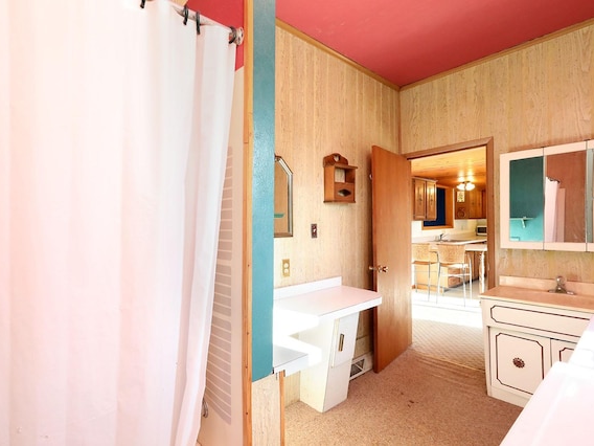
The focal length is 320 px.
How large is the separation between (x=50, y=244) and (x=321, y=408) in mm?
1873

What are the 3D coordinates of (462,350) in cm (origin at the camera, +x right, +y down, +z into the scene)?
(157, 121, 301)

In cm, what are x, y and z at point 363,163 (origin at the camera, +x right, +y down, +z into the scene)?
(58, -51, 276)

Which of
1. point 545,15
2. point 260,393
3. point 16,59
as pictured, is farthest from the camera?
point 545,15

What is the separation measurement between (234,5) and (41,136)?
32.3 inches

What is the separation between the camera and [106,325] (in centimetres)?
95

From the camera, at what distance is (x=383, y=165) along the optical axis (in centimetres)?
273

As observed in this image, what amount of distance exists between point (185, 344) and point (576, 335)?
2.18m

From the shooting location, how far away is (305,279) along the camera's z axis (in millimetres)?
2273

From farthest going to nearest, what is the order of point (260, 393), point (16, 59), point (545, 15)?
point (545, 15)
point (260, 393)
point (16, 59)

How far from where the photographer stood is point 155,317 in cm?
102

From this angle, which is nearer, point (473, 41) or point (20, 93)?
point (20, 93)

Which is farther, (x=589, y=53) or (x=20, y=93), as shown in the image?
(x=589, y=53)

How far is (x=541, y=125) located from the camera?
91.7 inches

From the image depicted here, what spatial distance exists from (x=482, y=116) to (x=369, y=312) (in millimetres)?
1884

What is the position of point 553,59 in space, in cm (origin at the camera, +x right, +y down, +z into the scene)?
(184, -117, 227)

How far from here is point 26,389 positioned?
0.85 metres

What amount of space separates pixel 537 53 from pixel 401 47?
985 millimetres

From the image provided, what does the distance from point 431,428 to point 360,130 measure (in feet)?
7.22

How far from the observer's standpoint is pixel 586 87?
215 centimetres

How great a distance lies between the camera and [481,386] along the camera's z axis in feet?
7.76

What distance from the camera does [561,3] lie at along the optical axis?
76.5 inches

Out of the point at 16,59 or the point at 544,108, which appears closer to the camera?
the point at 16,59
